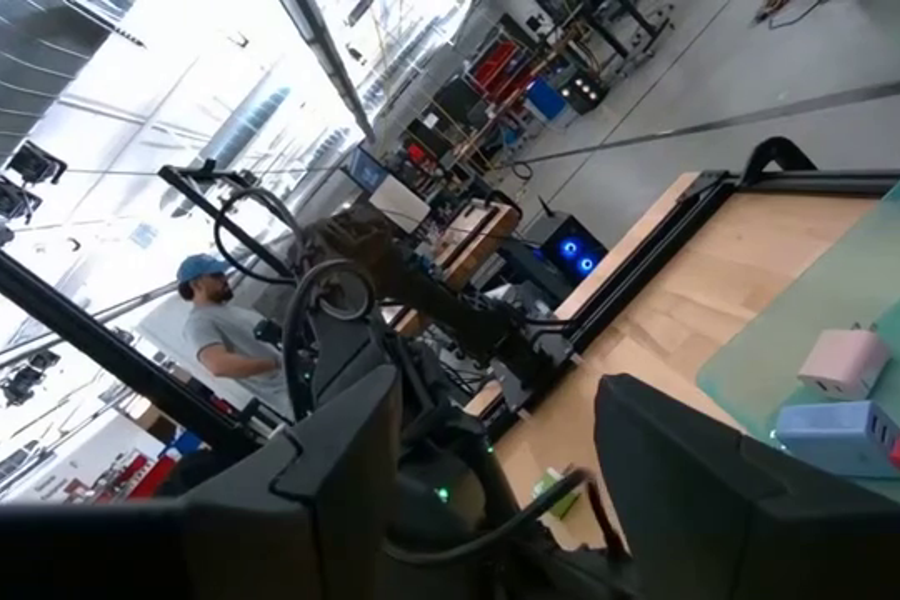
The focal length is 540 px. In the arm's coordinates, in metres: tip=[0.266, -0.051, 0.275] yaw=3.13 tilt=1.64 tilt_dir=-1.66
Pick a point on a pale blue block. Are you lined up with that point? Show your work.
Pale blue block: at (837, 434)
Spot straight below the gripper: below the image
Gap right in the image ≈ 0.064 m
Gap up in the image ≈ 0.197 m
Image right, in the arm's axes = (cos(yaw), sin(yaw)) = (cos(3.13), sin(3.13)) = (-1.000, 0.012)
Image up, in the arm's axes = (-sin(yaw), cos(yaw)) = (-0.012, -1.000)
Move = gap right × image right + gap up × image up = 0.064 × (-1.000, 0.012) + 0.197 × (-0.012, -1.000) = (-0.066, -0.196) m
Goal = tip + move = (0.266, -0.051) + (-0.066, -0.196) = (0.200, -0.247) m
Distance to move = √((-0.066)² + (-0.196)²) = 0.207 m
Lined up (within 0.02 m)? 0.207 ≥ 0.02, so no
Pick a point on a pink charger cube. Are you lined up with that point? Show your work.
Pink charger cube: at (847, 359)
Spot straight below the gripper: below the image
Gap right in the image ≈ 0.111 m
Gap up in the image ≈ 0.250 m
Image right, in the arm's axes = (cos(yaw), sin(yaw)) = (cos(3.13), sin(3.13)) = (-1.000, 0.012)
Image up, in the arm's axes = (-sin(yaw), cos(yaw)) = (-0.012, -1.000)
Move = gap right × image right + gap up × image up = 0.111 × (-1.000, 0.012) + 0.250 × (-0.012, -1.000) = (-0.114, -0.249) m
Goal = tip + move = (0.266, -0.051) + (-0.114, -0.249) = (0.152, -0.300) m
Distance to move = √((-0.114)² + (-0.249)²) = 0.274 m
Lined up (within 0.02 m)? 0.274 ≥ 0.02, so no
